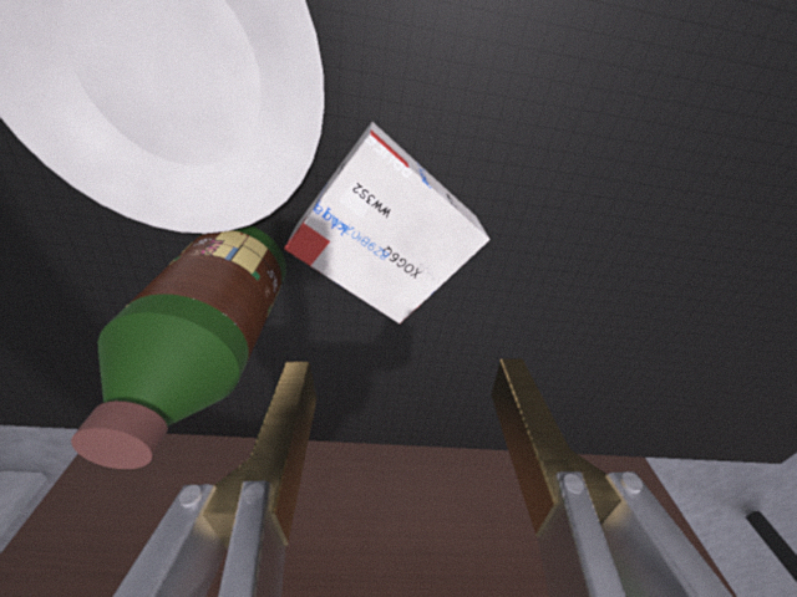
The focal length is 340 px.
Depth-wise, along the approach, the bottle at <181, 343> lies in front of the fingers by 38 mm.
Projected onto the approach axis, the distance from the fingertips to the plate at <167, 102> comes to 158 mm.
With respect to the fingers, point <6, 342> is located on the left.
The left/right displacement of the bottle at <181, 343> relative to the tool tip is 105 mm to the left.
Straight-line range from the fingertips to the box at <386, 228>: 118 mm.
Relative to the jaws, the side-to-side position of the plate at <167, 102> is 138 mm to the left.
